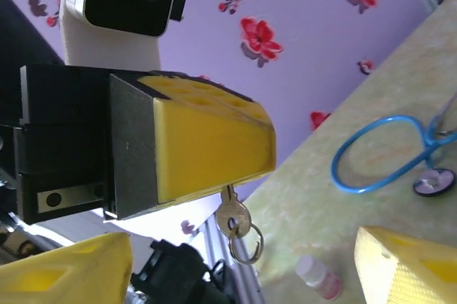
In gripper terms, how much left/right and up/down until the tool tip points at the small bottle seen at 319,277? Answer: right 8.8 cm, then down 22.2 cm
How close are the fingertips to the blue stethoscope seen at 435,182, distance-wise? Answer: 33.4 cm
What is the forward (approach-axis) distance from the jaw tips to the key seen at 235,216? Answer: 2.2 cm
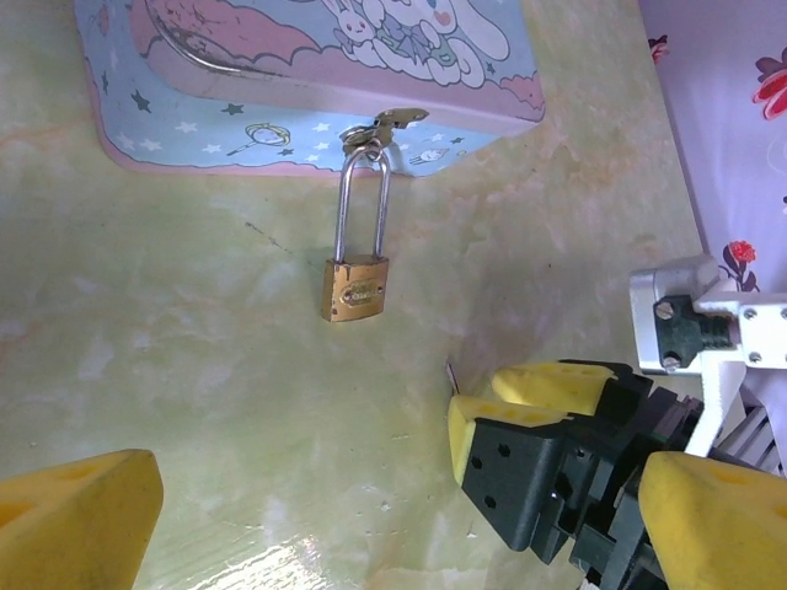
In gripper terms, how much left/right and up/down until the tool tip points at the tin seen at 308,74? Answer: left 2.7 cm, then up 6.0 cm
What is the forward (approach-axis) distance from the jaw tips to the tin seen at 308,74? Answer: 8.1 cm
